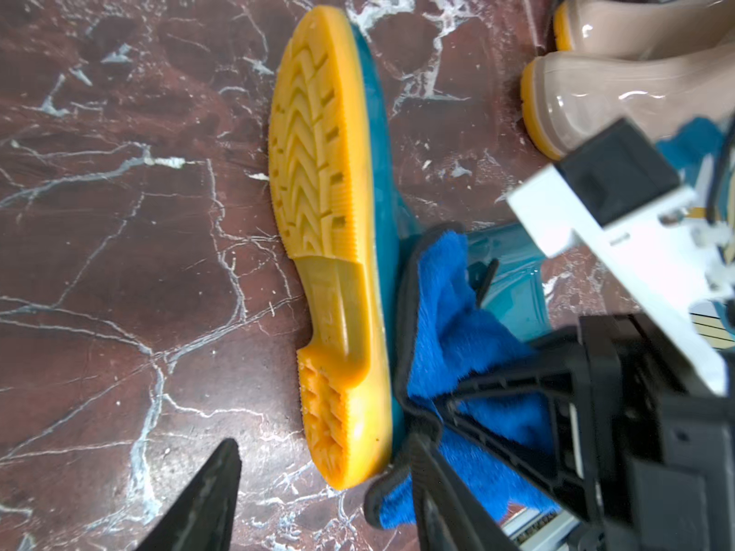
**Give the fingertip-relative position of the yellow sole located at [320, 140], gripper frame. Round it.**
left 0 centimeters, up 8 centimeters, forward 9 centimeters

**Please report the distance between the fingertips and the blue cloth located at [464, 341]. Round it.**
10 centimeters

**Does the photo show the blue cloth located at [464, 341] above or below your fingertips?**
above

